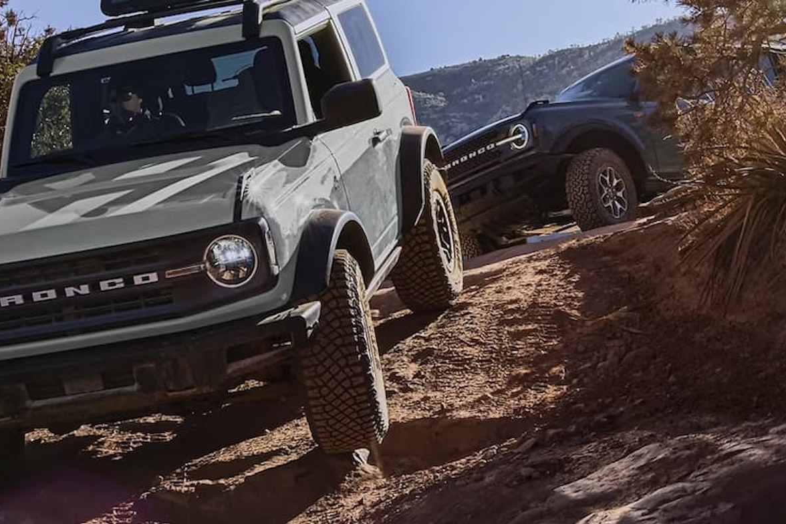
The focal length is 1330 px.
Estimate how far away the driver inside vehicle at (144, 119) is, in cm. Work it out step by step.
Edges: (110, 109), (185, 125)
True span ≈ 36.6 cm
Span in pixels = √((185 - 110)² + (125 - 109)²) = 77 px
Depth = focal length · true span / span in pixels = 1330 · 36.6 / 77 = 632.2 cm
